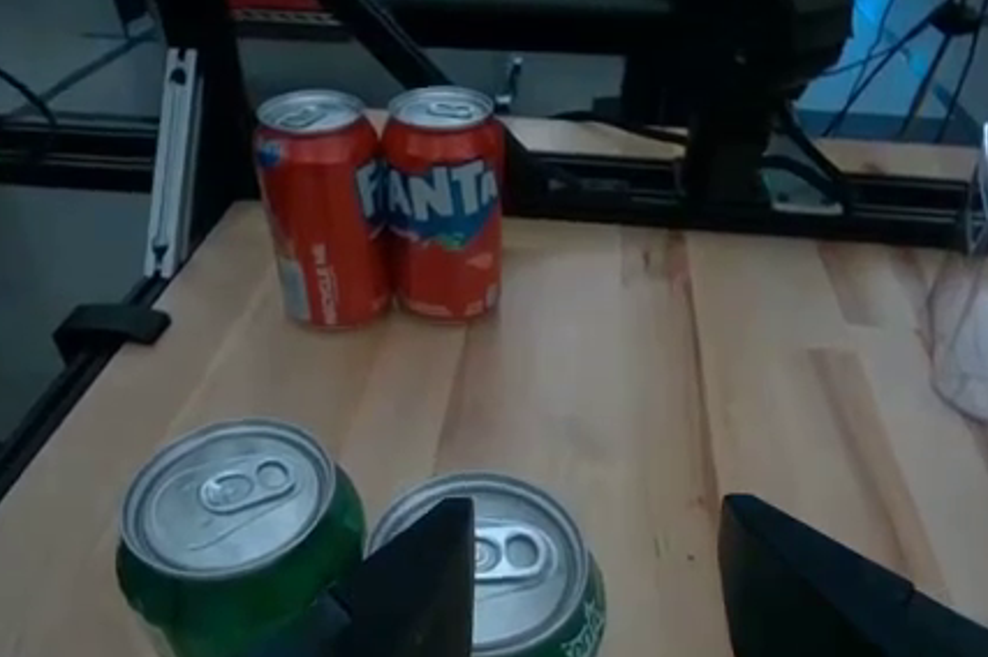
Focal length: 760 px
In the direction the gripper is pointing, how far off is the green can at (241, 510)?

Approximately 7.5 centimetres

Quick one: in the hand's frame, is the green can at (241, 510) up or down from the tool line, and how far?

Down: 3.9 centimetres

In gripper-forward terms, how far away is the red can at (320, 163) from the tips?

Approximately 30.3 centimetres

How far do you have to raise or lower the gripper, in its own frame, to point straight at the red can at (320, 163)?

Up: 3.3 centimetres

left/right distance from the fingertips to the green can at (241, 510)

Left: 7.9 centimetres

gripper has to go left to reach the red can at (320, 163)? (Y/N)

Y

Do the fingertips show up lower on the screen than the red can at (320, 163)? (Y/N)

Y

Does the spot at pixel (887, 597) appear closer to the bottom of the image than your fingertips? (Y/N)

Y

